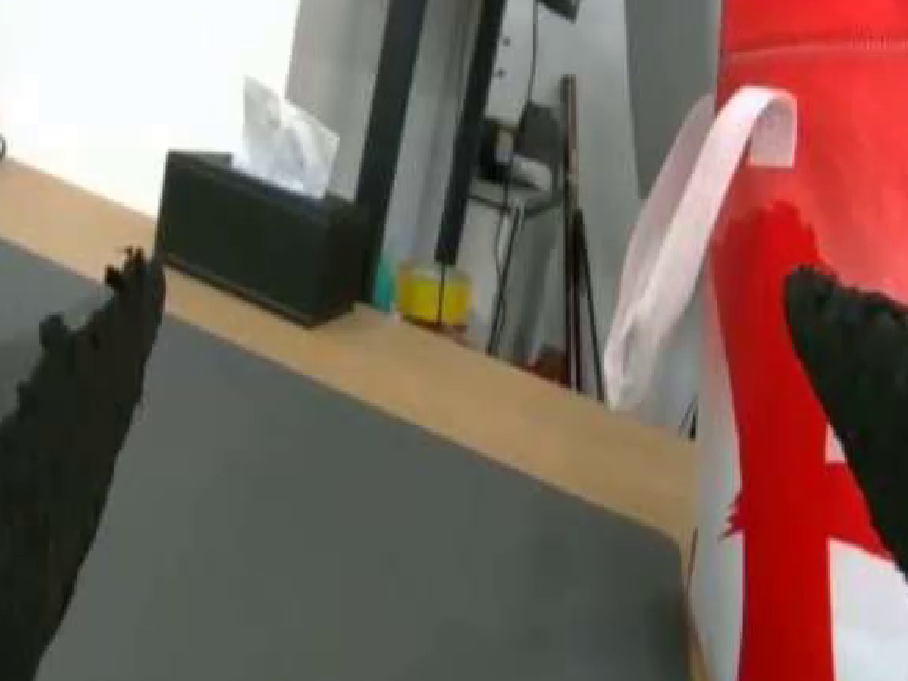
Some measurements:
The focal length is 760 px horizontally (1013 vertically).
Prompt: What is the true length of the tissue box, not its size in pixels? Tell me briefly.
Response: Maybe 24.9cm.

